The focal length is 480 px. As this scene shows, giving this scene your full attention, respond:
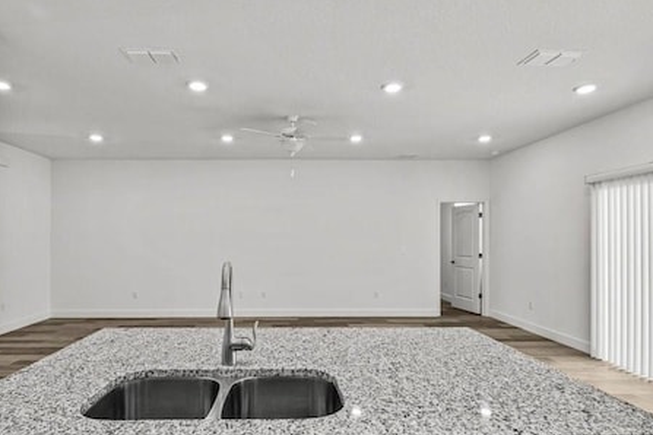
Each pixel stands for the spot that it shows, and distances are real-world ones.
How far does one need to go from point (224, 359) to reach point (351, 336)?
731mm

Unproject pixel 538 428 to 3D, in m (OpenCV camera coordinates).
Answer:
(0.47, 0.47, 1.10)

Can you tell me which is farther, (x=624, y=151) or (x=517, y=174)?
(x=517, y=174)

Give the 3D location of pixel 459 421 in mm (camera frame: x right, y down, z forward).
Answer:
(303, 472, 1129)

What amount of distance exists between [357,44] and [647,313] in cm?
381

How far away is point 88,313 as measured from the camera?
743cm

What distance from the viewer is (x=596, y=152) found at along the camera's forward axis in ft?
18.5

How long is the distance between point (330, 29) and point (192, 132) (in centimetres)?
325

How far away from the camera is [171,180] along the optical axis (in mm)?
7692

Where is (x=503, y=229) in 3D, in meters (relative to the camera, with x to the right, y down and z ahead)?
(2.71, 0.21, 7.80)

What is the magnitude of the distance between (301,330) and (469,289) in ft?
23.0

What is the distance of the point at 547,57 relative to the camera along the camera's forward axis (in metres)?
3.70

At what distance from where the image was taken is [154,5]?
270 cm

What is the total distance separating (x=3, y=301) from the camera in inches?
241

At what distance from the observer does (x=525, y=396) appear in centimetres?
134

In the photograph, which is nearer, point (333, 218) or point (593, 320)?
point (593, 320)

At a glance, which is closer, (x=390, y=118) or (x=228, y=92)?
(x=228, y=92)

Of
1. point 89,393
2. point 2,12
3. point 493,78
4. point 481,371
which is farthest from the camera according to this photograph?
point 493,78

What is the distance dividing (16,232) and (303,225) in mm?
4256

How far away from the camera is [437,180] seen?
821 centimetres

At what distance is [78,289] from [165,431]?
293 inches

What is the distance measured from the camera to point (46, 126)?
5.41 meters

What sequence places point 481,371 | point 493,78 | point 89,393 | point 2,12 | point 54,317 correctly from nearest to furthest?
point 89,393 < point 481,371 < point 2,12 < point 493,78 < point 54,317
